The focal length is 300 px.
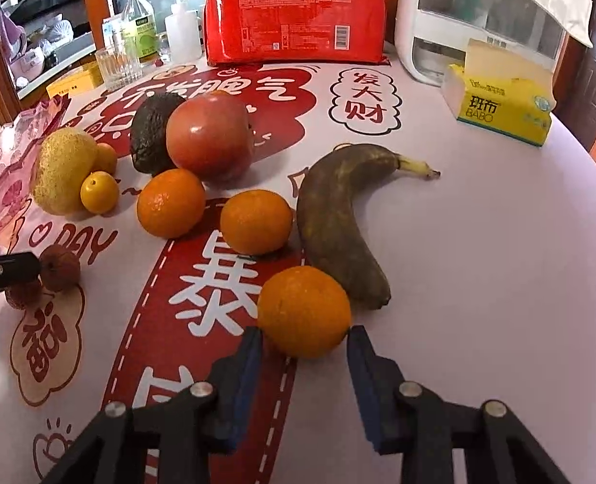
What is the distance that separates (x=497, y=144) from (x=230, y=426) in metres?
0.355

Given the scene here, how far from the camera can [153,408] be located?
6.8 cm

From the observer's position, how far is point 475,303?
0.148 m

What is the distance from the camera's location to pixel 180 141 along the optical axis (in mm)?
173

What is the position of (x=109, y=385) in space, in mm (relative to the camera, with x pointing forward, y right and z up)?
(119, -101, -75)

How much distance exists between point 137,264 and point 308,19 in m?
0.409

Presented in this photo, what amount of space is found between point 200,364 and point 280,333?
0.053m

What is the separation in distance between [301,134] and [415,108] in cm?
15.8

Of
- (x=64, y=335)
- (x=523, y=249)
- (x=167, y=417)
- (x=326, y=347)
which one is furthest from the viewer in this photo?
(x=523, y=249)

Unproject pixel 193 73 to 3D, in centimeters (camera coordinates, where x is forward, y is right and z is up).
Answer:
(40.6, -17.2, 28.0)

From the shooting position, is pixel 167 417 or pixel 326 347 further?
pixel 326 347

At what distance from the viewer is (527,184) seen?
0.224 metres

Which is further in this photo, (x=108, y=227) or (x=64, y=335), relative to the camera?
(x=108, y=227)

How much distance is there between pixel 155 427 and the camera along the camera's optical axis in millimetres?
62

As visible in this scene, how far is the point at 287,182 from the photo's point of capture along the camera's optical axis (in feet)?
0.699

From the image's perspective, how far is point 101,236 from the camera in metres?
0.185

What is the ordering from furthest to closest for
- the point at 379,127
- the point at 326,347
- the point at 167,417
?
1. the point at 379,127
2. the point at 326,347
3. the point at 167,417

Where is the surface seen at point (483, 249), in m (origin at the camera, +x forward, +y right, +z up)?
(0.174, 0.127, -0.004)

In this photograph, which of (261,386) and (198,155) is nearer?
(261,386)

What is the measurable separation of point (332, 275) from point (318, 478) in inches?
3.80

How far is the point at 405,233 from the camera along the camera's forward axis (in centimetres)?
18.2

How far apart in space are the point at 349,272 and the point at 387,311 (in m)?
0.034

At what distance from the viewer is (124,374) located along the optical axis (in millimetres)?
124
